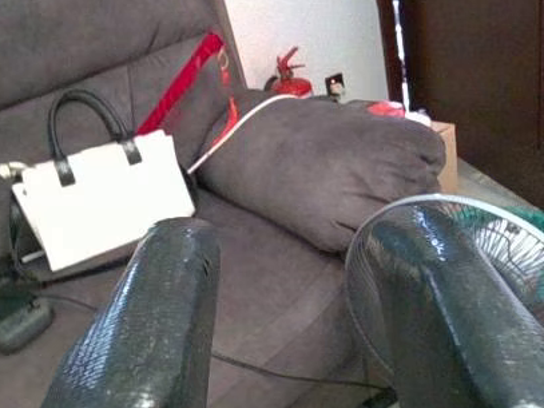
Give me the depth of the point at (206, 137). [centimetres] 114.5
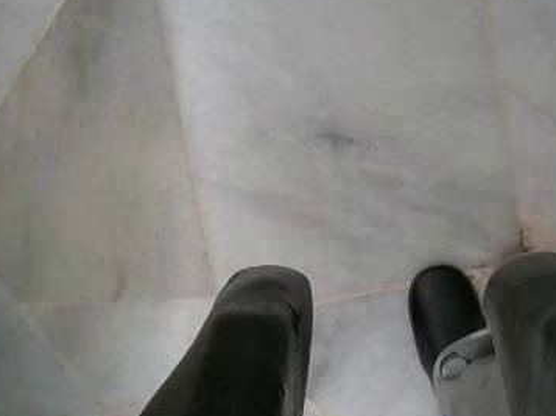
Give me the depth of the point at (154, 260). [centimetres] 66.2
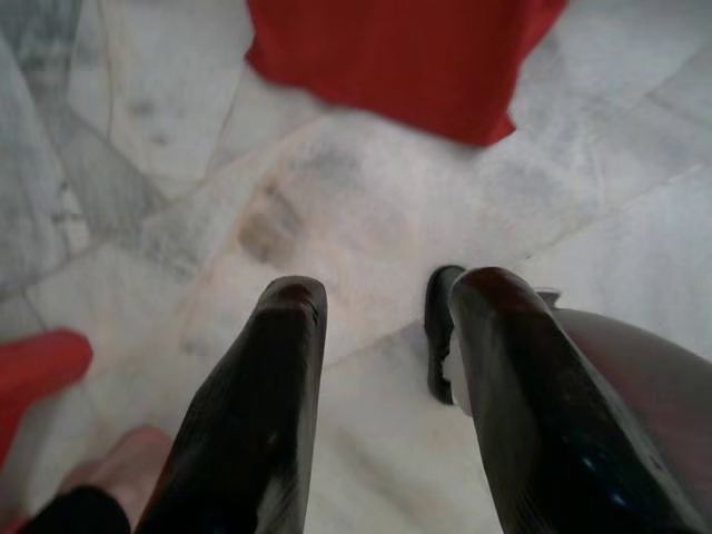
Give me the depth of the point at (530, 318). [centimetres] 7.5
